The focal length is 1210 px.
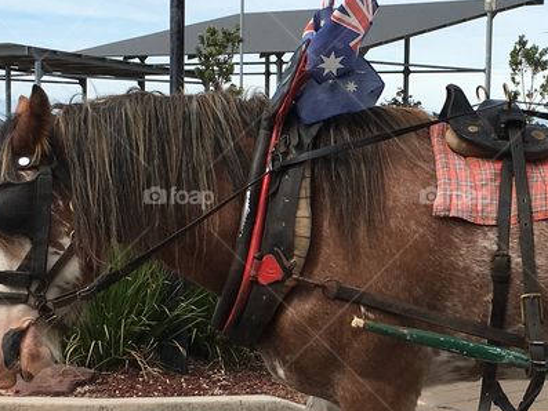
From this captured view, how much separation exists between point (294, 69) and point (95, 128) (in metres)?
0.66

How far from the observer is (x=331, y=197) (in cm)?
388

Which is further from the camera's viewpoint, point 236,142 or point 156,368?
point 156,368

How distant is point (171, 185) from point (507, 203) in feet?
3.55

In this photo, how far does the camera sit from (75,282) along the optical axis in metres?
3.97

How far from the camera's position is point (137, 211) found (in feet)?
13.0

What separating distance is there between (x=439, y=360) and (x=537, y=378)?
13.1 inches

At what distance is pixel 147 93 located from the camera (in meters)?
4.14

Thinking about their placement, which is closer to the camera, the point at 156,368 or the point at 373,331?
the point at 373,331

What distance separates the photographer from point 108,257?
398 cm

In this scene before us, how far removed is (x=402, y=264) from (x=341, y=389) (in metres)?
0.44

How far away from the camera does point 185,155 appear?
4016mm

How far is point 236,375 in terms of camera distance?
897 cm

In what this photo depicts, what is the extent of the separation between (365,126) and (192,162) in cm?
58

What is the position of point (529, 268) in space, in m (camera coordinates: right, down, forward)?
(0.80, 0.20, 3.73)

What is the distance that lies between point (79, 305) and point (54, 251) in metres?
0.20

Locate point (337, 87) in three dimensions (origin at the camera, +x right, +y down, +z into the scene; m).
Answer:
(0.21, -0.39, 3.99)

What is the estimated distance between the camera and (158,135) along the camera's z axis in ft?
13.2

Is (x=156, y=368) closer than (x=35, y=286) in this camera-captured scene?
No

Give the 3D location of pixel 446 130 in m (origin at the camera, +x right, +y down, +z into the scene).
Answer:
(0.58, -0.26, 4.07)

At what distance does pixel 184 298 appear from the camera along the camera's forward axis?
929 centimetres
